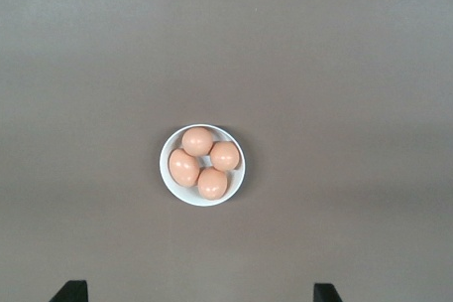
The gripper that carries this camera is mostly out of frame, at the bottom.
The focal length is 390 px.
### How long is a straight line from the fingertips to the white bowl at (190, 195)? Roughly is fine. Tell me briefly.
approx 40 centimetres

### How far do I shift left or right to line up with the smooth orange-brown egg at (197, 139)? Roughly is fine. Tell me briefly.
Something like 3 centimetres left.

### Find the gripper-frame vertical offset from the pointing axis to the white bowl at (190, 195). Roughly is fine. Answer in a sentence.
The gripper should go 5 centimetres down.

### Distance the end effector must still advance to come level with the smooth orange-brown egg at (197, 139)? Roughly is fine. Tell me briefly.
Something like 36 centimetres.

